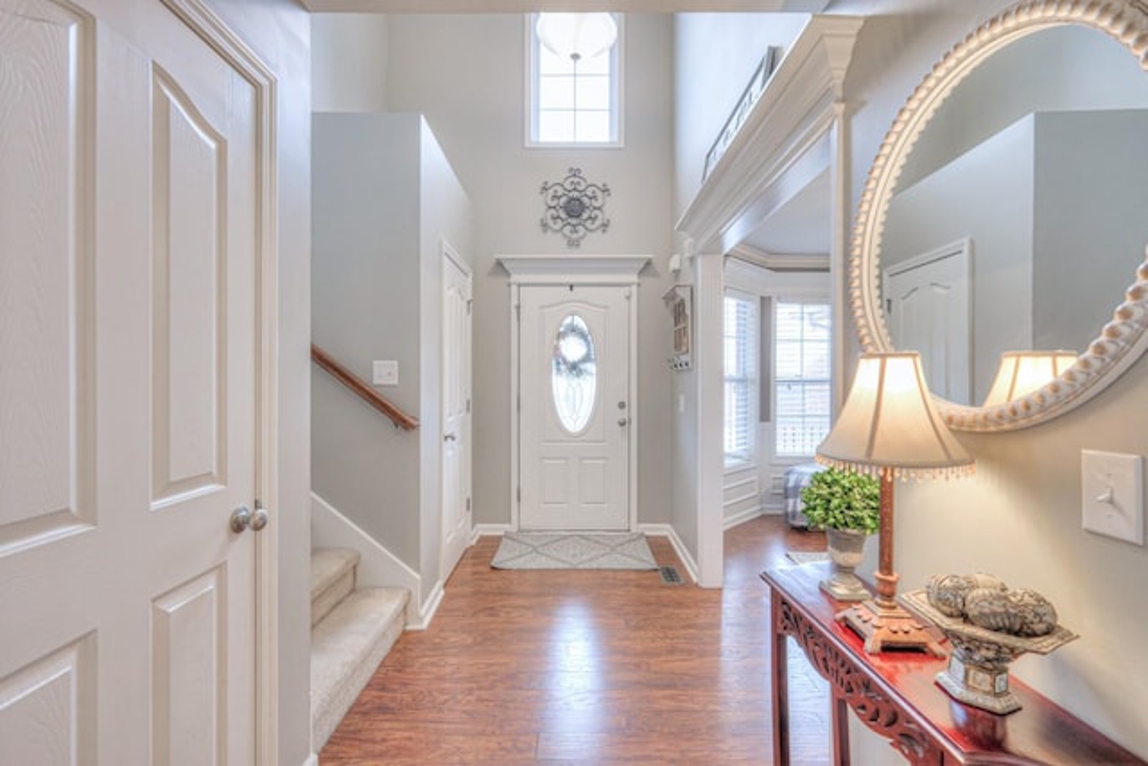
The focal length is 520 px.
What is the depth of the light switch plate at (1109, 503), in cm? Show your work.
Edges: (1112, 451), (1112, 538)
True span ~ 12.2 cm
Span in pixels = 538 - 451 = 87 px
Depth = focal length * true span / span in pixels = 520 * 12.2 / 87 = 72.9 cm
